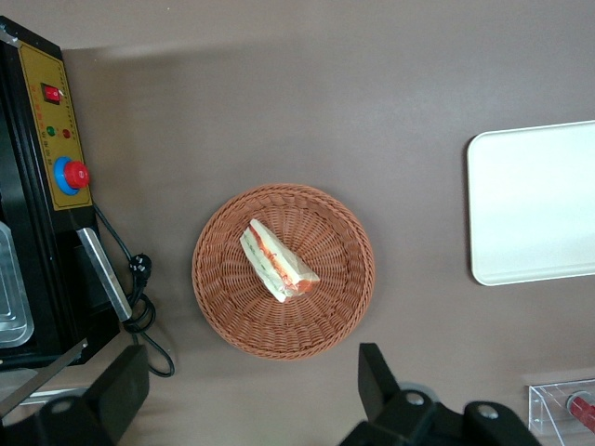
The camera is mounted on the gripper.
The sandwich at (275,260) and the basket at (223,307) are 0.153 meters apart.
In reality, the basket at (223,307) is 0.294 meters wide.
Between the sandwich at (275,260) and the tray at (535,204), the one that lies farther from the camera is the tray.
